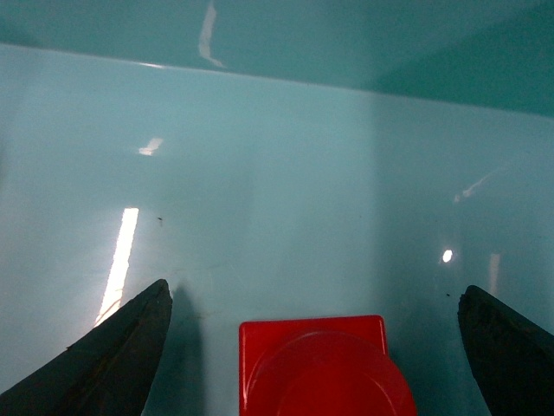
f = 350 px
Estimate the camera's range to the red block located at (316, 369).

roughly 6.6 centimeters

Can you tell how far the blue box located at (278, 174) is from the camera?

roughly 11.6 centimeters

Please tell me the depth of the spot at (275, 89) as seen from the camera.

roughly 12.5 centimeters

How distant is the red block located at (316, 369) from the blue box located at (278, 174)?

roughly 6.7 centimeters

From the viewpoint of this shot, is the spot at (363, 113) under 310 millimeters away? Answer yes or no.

yes

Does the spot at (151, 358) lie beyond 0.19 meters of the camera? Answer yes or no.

no

